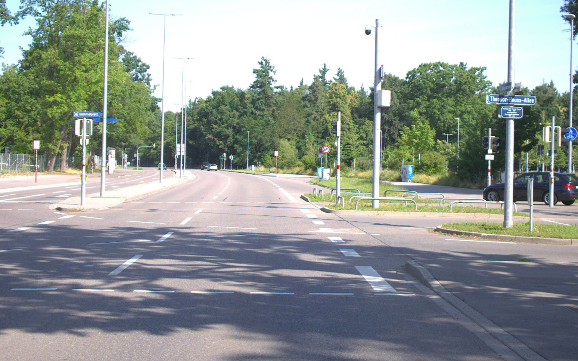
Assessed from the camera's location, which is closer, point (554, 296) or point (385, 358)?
point (385, 358)

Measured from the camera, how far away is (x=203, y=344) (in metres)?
8.61

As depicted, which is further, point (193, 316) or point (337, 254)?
point (337, 254)

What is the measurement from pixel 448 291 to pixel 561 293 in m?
1.33

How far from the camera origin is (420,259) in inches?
660

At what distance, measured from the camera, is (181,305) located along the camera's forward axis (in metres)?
11.0

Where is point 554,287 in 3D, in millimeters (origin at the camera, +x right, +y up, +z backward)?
(3275, -1350, -12647)

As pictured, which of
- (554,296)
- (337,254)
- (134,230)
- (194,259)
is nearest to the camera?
(554,296)

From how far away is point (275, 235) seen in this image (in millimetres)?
21596

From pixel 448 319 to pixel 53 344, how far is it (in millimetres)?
3893

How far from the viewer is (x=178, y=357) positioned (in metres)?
8.04

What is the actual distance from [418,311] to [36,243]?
1044cm

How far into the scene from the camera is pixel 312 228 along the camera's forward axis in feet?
79.1

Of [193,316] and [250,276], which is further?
[250,276]

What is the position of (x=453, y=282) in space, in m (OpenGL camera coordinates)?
(2.08, -1.32, -12.93)

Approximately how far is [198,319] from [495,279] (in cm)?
481

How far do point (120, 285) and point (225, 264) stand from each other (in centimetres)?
300

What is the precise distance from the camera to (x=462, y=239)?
2146cm

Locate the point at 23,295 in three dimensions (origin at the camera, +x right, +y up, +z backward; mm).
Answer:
(-2959, -1324, -11575)

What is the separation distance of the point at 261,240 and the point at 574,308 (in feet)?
33.0

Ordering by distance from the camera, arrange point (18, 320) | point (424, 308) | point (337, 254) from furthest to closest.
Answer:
point (337, 254) > point (424, 308) > point (18, 320)

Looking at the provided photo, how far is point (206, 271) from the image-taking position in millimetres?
14368

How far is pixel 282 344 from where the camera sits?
28.8 ft
